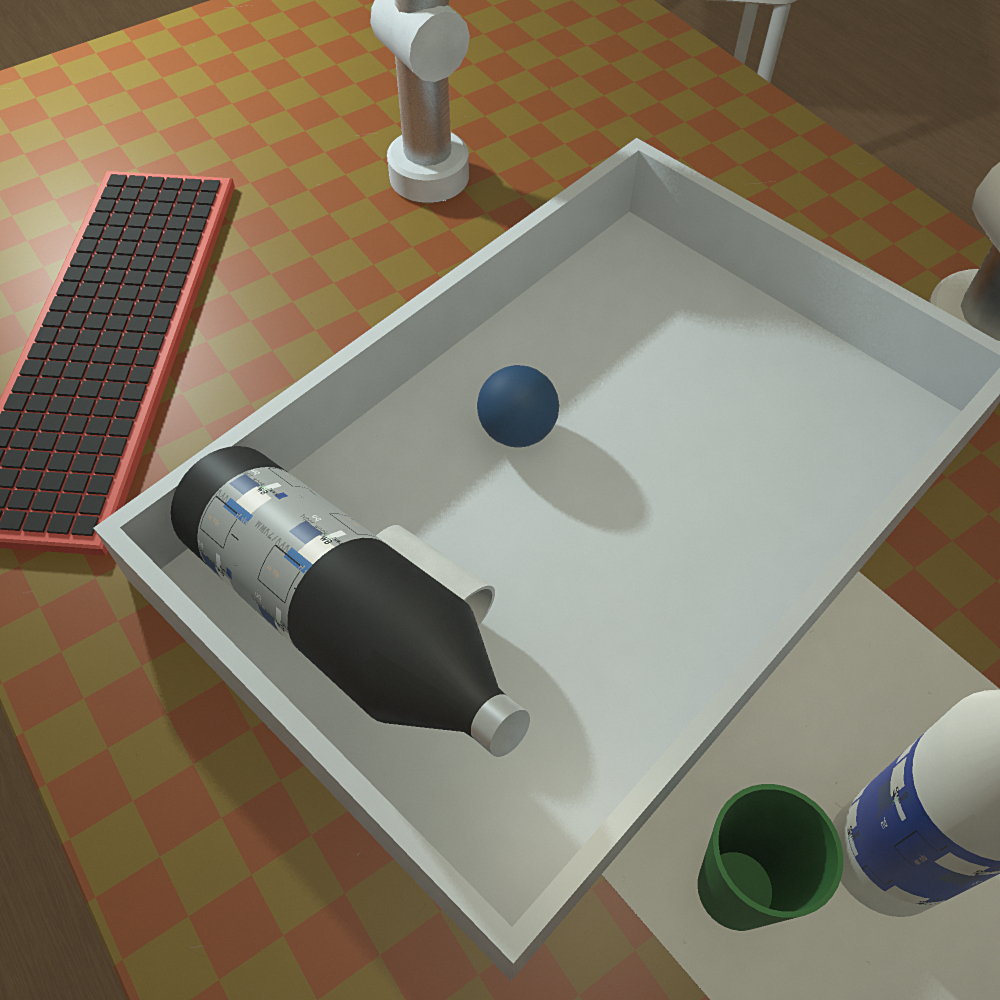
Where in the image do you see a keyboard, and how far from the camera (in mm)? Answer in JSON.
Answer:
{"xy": [102, 357], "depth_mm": 831}

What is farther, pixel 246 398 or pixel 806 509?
pixel 246 398

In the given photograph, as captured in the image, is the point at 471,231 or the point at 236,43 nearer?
the point at 471,231

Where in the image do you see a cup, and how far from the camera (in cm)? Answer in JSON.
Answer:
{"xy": [769, 859], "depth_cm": 60.3}

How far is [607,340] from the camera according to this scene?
86.5 cm

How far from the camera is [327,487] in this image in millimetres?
775

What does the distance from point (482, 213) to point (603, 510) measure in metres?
0.368

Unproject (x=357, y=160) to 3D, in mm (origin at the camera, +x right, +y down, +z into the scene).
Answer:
(-149, -355, 1005)

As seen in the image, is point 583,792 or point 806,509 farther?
point 806,509

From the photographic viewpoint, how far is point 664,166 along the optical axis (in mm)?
889

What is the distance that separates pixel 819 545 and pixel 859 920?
0.894 ft

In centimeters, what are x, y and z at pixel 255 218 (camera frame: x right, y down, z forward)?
(-24.3, -28.0, 95.4)

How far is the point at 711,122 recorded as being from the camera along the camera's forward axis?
104.4 cm

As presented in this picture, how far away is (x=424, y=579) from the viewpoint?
578mm

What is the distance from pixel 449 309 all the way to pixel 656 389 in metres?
0.192

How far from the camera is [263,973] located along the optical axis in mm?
584

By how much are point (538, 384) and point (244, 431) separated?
22.8cm

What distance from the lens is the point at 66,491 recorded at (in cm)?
75.7

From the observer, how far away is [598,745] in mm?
660
